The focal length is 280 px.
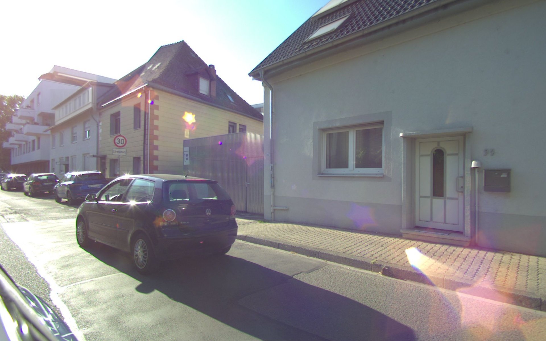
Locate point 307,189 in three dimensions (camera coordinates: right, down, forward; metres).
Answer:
(1.11, 0.56, 8.10)

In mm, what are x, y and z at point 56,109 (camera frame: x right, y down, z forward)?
(-28037, -7719, 37482)

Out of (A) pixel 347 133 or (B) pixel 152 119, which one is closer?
(A) pixel 347 133

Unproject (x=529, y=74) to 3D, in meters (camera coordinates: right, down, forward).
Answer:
(4.46, -1.59, 4.86)

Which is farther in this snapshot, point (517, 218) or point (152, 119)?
point (152, 119)

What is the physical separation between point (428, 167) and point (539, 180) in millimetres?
1780

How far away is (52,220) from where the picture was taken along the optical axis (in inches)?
289

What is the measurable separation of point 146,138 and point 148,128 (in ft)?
1.74

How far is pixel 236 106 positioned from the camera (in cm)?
2149

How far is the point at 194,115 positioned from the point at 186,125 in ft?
2.98

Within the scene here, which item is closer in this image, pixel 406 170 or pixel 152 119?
pixel 406 170

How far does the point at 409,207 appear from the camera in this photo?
627 centimetres

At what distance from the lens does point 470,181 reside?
5.40 m

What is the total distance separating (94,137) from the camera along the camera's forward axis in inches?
849

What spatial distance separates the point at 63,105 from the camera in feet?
97.6

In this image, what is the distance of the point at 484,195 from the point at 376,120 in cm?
293

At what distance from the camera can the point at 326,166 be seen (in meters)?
7.68

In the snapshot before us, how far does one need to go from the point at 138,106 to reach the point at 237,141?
30.5ft

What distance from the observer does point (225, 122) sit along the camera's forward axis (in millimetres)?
20790

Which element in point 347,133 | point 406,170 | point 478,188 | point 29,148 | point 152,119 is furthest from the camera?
point 29,148

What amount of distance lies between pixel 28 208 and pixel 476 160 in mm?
13154

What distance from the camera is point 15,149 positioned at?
52405mm

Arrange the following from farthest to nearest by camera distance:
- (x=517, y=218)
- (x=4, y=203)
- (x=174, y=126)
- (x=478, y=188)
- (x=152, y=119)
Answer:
(x=174, y=126) → (x=152, y=119) → (x=4, y=203) → (x=478, y=188) → (x=517, y=218)
